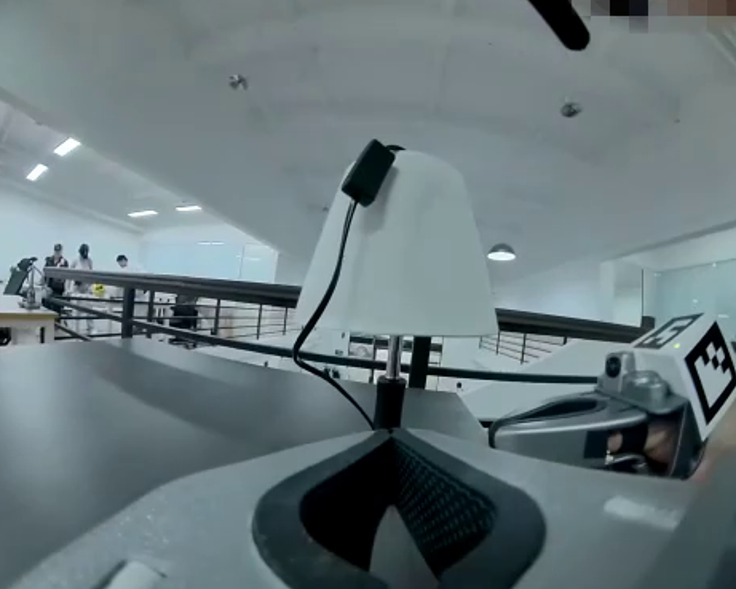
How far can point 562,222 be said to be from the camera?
3596mm

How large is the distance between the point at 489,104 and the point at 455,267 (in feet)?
10.99

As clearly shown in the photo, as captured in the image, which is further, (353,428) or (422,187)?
(353,428)

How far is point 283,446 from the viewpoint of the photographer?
313 millimetres

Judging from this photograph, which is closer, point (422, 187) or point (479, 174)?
point (422, 187)

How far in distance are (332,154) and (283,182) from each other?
120.0cm

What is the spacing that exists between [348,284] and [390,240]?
0.159 ft

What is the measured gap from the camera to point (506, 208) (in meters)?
4.06

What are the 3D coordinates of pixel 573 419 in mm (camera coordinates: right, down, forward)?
(141, 85, 118)

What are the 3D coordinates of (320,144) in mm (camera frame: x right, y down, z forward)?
(-776, -2329, 3471)

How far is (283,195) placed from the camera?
14.666ft

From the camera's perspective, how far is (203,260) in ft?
17.18

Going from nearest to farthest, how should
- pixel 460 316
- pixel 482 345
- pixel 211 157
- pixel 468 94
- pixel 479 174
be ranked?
pixel 460 316 < pixel 468 94 < pixel 211 157 < pixel 479 174 < pixel 482 345

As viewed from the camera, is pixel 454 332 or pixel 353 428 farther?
pixel 353 428

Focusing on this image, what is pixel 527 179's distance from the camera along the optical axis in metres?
3.27

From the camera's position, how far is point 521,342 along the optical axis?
4912 millimetres

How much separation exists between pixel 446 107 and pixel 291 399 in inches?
134.12

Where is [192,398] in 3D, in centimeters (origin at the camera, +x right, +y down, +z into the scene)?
(-35.7, 19.9, 40.9)

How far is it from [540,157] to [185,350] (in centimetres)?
431.3

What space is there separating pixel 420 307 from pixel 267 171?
4.52 metres

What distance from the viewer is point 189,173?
2.53 metres

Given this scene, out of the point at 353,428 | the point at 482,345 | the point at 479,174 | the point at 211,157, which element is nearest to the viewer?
the point at 353,428

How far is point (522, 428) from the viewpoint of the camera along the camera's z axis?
131mm
